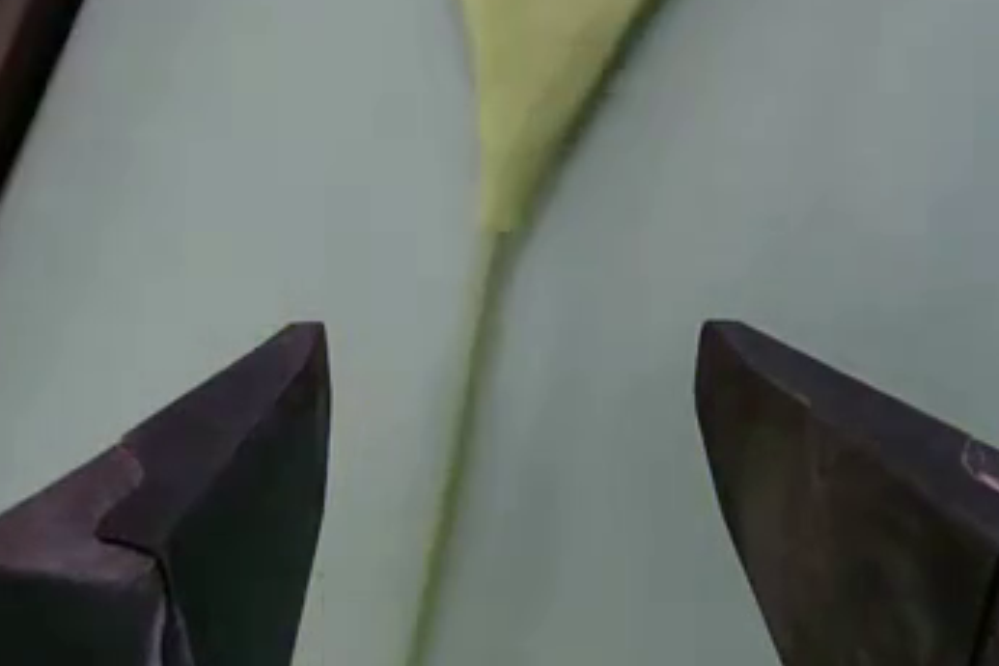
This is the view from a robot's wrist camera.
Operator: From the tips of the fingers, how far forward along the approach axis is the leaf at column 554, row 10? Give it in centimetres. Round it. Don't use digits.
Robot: six centimetres
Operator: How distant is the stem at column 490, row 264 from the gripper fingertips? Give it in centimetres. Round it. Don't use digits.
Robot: five centimetres
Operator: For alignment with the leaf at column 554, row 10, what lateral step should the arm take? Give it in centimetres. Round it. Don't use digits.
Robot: one centimetre to the right
